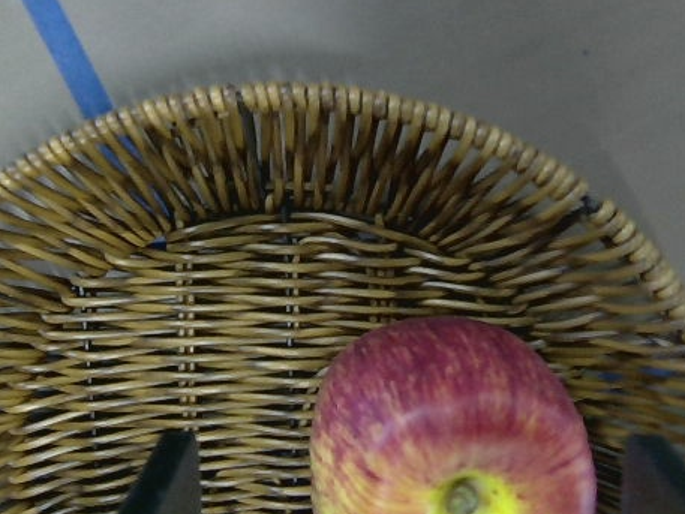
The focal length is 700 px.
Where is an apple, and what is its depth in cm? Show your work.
Location: (451, 465)
Endpoints: (311, 450), (589, 450)
Size in pixels = 589 - 311 = 278 px
True size ≈ 7.4 cm
Distance from the camera = focal length · true size / size in pixels = 700 · 7.4 / 278 = 18.6 cm
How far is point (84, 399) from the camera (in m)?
0.23
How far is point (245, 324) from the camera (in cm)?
22.6
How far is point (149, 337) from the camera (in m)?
0.23
